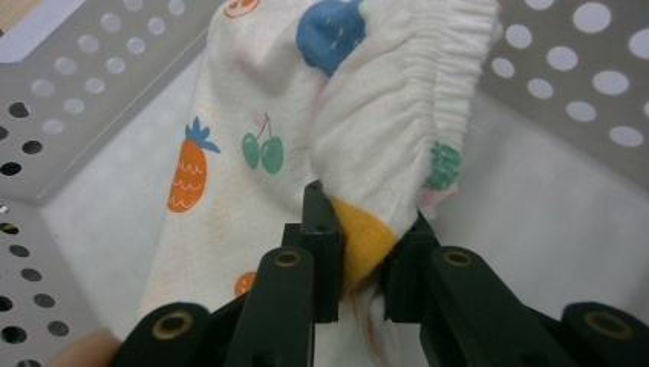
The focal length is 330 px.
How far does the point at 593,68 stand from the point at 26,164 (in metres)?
0.243

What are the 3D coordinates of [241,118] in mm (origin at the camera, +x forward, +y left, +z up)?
(150, 38, 30)

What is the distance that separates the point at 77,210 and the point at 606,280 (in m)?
0.239

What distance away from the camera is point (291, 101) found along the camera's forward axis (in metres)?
0.128

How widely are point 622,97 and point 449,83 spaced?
6.2 cm

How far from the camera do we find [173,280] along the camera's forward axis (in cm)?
14.2

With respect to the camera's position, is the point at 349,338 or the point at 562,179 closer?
the point at 349,338

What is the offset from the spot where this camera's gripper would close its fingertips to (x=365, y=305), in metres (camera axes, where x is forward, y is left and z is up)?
(-0.027, -0.001, -0.024)

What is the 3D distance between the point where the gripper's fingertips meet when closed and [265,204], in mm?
43

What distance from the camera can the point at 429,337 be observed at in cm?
7.3

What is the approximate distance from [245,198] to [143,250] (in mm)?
61

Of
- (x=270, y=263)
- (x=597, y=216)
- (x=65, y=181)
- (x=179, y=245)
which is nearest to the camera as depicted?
(x=270, y=263)

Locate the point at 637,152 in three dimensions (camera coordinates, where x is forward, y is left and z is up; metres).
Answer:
(0.108, -0.103, 0.010)

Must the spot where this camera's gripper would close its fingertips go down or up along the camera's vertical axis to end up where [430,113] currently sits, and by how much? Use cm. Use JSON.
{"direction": "up", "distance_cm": 2.4}

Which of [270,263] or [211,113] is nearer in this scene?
[270,263]

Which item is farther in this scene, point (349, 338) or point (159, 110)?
point (159, 110)

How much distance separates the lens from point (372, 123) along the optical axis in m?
0.081

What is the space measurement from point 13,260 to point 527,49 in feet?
0.714

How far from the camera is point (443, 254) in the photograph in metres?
0.073

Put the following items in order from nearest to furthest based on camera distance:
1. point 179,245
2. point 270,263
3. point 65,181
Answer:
point 270,263, point 179,245, point 65,181

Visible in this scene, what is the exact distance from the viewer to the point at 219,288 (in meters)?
0.134

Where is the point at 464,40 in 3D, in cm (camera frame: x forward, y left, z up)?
(7.8, -3.3, 3.4)

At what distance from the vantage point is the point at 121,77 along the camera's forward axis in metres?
0.175

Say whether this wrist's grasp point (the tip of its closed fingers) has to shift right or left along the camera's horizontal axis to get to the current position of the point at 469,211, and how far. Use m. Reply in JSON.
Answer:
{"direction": "right", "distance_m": 0.048}

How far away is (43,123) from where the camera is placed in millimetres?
163

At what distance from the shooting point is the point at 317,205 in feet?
0.292

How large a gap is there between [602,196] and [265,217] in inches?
5.10
